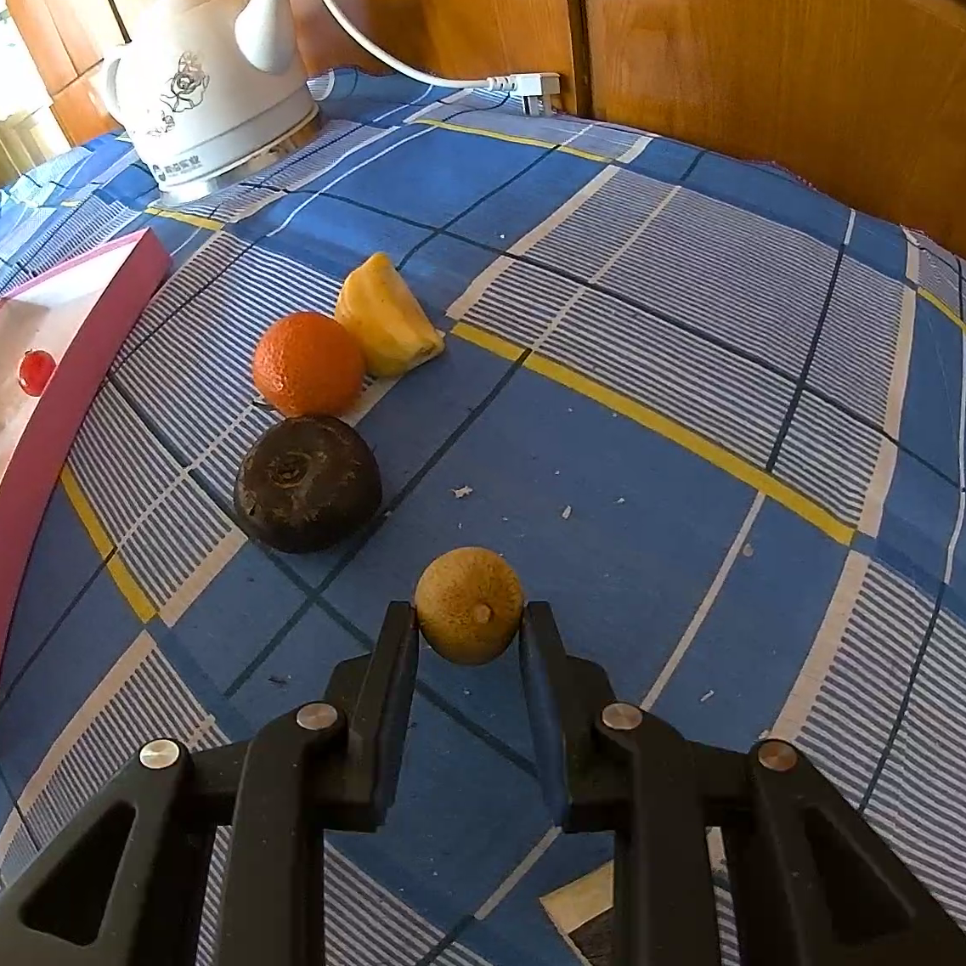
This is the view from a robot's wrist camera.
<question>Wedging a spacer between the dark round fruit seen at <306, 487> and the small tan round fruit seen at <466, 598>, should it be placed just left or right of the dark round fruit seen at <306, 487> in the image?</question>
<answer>right</answer>
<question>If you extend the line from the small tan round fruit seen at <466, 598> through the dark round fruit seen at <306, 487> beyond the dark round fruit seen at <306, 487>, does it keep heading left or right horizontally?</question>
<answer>left</answer>
